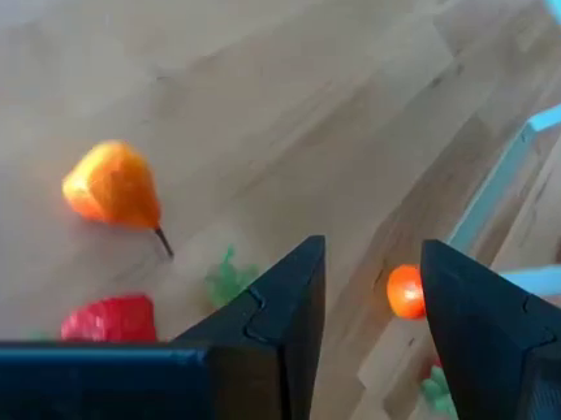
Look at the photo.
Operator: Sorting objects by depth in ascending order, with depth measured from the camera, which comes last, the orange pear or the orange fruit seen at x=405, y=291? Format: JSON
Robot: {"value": "the orange fruit"}
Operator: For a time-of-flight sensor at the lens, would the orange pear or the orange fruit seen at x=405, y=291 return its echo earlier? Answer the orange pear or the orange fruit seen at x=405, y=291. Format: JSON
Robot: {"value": "the orange pear"}
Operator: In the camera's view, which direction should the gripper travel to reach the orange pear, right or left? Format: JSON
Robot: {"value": "left"}
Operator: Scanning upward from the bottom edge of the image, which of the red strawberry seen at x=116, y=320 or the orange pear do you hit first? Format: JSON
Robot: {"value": "the red strawberry"}
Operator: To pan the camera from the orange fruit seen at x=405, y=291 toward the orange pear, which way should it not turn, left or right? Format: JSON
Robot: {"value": "right"}
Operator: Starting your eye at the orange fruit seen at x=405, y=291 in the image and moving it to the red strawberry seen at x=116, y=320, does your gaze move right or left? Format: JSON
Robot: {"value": "left"}
